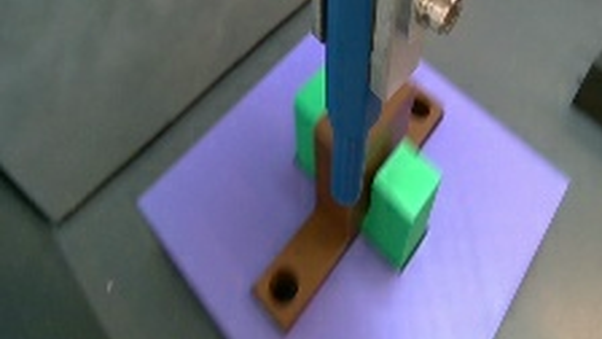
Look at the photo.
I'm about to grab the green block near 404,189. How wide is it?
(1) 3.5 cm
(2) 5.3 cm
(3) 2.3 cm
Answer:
1
